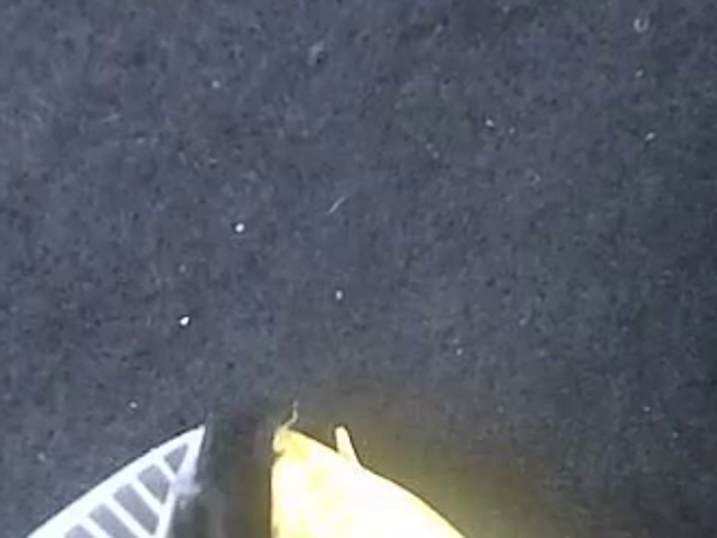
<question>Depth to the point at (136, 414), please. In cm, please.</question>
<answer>Approximately 12.3 cm</answer>
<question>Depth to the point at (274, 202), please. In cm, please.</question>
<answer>Approximately 12.4 cm</answer>
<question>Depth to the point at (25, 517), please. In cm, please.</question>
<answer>Approximately 12.2 cm</answer>
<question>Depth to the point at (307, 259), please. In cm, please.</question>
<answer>Approximately 12.4 cm</answer>
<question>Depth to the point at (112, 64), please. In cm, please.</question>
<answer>Approximately 12.1 cm</answer>
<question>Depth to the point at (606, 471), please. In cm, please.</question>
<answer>Approximately 13.0 cm</answer>
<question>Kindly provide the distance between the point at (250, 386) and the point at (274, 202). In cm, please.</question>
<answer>Approximately 2.3 cm</answer>
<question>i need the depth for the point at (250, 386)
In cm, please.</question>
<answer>Approximately 12.4 cm</answer>
